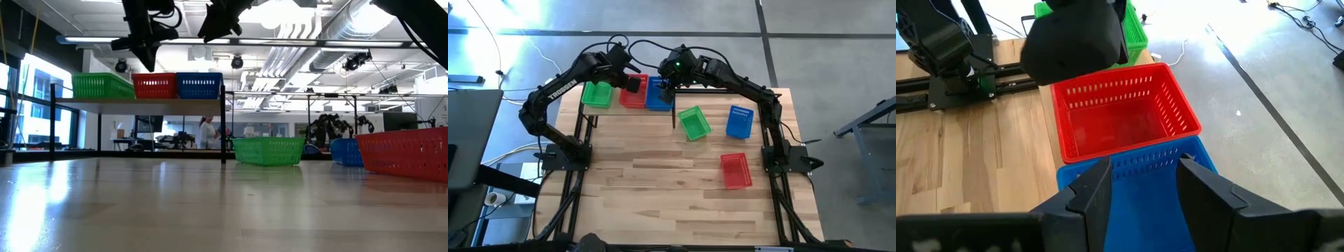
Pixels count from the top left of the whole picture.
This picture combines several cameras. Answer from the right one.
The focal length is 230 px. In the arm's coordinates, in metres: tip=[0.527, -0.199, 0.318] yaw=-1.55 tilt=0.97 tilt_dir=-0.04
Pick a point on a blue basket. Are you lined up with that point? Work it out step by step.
Blue basket: pixel (1140, 209)
Going straight down, the gripper lands at: (1119, 232)
Offset right in the image: about 0.024 m
Offset up in the image: about 0.025 m
Image right, in the arm's axes = (cos(yaw), sin(yaw)) = (cos(-1.55), sin(-1.55)) = (0.021, -1.000)
Image up, in the arm's axes = (-sin(yaw), cos(yaw)) = (1.000, 0.021)
Move = offset right * image right + offset up * image up = 0.024 * (0.021, -1.000) + 0.025 * (1.000, 0.021) = (0.026, -0.023) m
New position = tip + move = (0.527, -0.199) + (0.026, -0.023) = (0.553, -0.222) m
Length of the move = sqrt(0.026^2 + (-0.023)^2) = 0.035 m
Lined up (within 0.02 m)? 0.035 >= 0.02, so no
